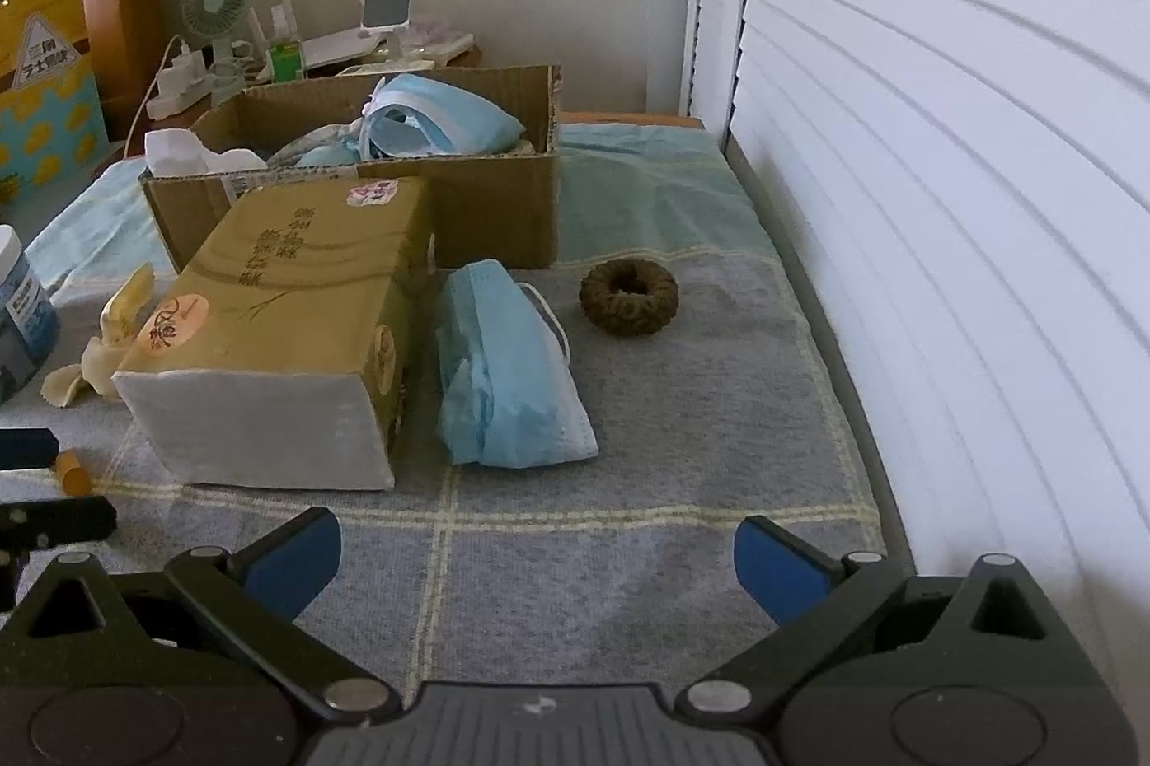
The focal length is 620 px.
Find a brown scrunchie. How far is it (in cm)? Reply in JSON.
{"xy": [629, 296], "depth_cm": 25.0}
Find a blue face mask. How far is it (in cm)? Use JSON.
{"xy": [508, 371], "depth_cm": 21.3}
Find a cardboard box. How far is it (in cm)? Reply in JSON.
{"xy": [495, 198], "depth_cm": 27.8}
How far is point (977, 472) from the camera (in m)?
0.16
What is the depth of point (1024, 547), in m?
0.13
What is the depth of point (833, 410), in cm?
23.6
